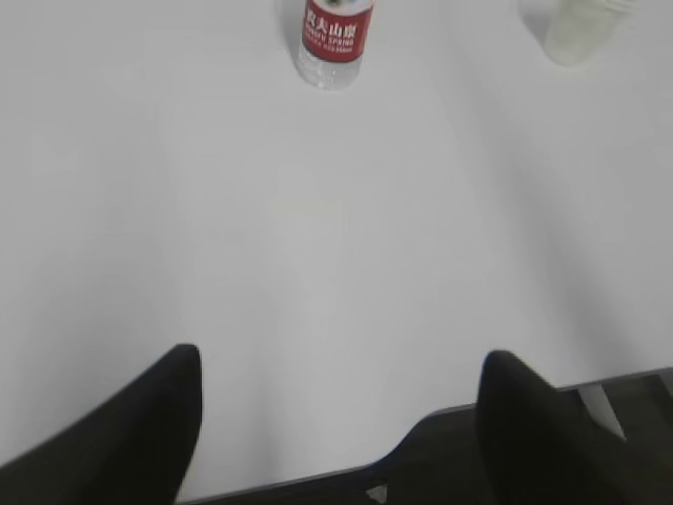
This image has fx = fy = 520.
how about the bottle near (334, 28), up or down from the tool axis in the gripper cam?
up

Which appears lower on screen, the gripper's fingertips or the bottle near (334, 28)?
the gripper's fingertips

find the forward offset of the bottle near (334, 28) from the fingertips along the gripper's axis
approximately 38.5 centimetres

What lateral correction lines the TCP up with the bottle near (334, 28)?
left 0.6 centimetres

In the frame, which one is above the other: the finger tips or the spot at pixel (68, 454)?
the finger tips

